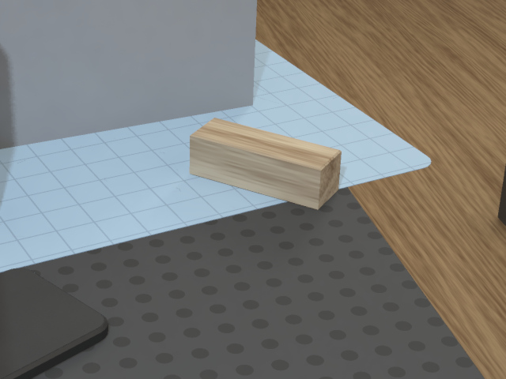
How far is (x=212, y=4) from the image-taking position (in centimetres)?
78.1

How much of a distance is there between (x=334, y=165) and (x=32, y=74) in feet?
0.645

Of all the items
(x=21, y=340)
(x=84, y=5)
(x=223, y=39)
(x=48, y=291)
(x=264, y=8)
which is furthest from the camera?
(x=264, y=8)

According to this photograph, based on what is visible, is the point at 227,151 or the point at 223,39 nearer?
the point at 227,151

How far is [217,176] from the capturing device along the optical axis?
0.727 meters

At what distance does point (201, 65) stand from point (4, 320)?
0.275 m

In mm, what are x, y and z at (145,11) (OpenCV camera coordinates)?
(-68, -113, 761)

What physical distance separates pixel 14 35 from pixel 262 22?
2606 mm

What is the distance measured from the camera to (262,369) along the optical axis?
0.567m

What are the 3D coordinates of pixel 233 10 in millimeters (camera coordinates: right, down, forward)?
(-13, -118, 790)

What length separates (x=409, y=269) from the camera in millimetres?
2202

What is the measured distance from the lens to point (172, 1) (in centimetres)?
76.7

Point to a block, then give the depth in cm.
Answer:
[265,163], 70.6 cm

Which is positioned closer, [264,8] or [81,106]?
[81,106]

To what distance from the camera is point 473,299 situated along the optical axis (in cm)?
212.2

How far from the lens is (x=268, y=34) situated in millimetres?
3225

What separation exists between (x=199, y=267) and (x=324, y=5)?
286.1 centimetres

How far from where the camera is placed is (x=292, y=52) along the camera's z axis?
3117mm
